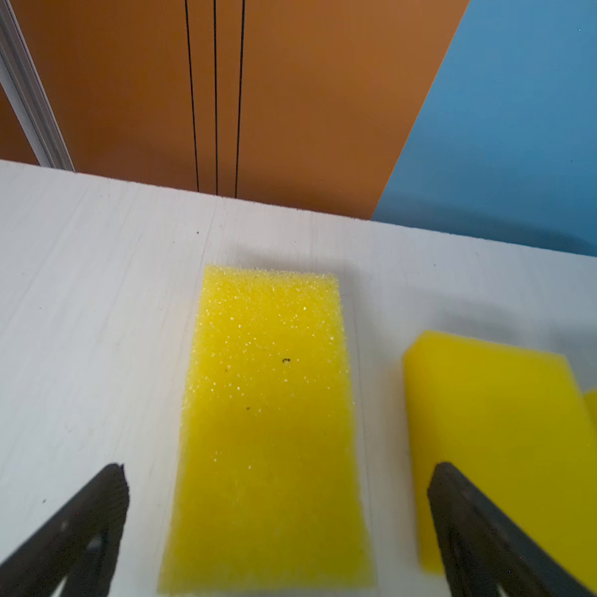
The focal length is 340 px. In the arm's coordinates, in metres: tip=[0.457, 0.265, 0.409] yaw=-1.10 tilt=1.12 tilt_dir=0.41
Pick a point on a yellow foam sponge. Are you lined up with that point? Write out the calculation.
Yellow foam sponge: pixel (269, 527)
Spot straight below the gripper: (277, 496)
Gap right in the picture ~ -0.002 m
Gap up in the picture ~ -0.009 m
Picture right, in the arm's axes = (cos(yaw), sin(yaw)) = (cos(-1.10), sin(-1.10)) = (0.454, -0.891)
Picture up, in the arm's axes = (-sin(yaw), cos(yaw)) = (0.891, 0.454)
Move = gap right * picture right + gap up * picture up = -0.002 * (0.454, -0.891) + (-0.009) * (0.891, 0.454) = (-0.009, -0.002) m
New position = tip + move = (0.457, 0.265) + (-0.009, -0.002) = (0.448, 0.263) m
Distance to move = sqrt((-0.009)**2 + (-0.002)**2) = 0.009 m
Lined up (within 0.02 m)? 0.009 < 0.02, so yes
